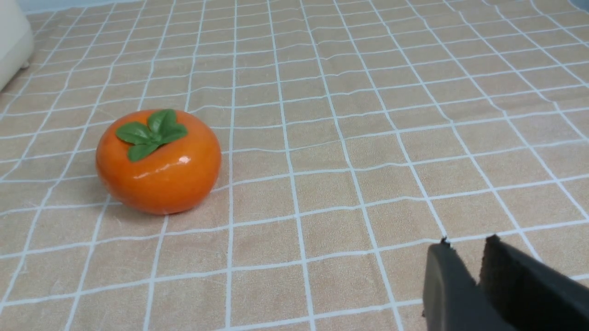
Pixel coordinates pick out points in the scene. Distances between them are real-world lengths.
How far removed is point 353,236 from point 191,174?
0.12 m

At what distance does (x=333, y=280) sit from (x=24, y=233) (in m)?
0.23

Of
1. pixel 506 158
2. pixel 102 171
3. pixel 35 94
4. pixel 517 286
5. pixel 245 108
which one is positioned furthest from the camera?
pixel 35 94

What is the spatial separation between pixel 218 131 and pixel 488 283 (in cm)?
31.5

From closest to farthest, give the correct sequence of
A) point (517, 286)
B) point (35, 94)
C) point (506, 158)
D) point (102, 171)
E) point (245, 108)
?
point (517, 286), point (102, 171), point (506, 158), point (245, 108), point (35, 94)

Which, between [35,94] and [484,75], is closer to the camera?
[484,75]

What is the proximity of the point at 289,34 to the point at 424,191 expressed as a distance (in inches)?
12.38

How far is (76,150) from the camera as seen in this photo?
15.11 inches

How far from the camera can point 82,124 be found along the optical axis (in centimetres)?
41.5

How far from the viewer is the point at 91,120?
1.375 ft

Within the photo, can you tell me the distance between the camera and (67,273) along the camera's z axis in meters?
0.28

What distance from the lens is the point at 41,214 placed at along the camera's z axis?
32.2 centimetres

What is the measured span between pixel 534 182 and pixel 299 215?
0.561 ft

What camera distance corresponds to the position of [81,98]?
0.46 meters

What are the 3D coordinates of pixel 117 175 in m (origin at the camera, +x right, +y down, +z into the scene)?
(-0.123, 0.002, 0.278)

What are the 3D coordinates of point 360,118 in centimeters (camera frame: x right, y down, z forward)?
(5.2, -5.0, 38.1)

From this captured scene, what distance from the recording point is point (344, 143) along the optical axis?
14.02 inches

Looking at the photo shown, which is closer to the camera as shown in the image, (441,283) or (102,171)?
(441,283)

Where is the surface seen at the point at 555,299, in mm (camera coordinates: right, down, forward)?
(50, 25, 83)

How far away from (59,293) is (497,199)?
0.30 metres

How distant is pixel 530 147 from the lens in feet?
1.09

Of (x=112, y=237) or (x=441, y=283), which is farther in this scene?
(x=112, y=237)

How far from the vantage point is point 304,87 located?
0.43m
